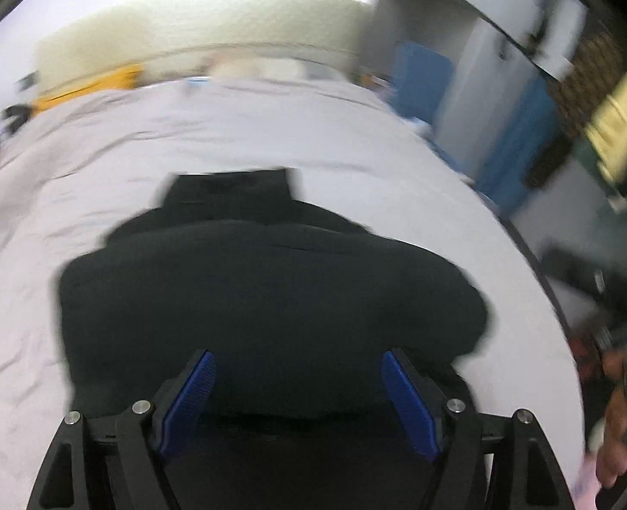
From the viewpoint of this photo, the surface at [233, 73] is 912 millimeters away.
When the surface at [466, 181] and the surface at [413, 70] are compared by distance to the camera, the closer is the surface at [413, 70].
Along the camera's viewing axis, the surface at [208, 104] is 726 millimeters out.
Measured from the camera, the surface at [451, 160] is 1206 millimeters away.
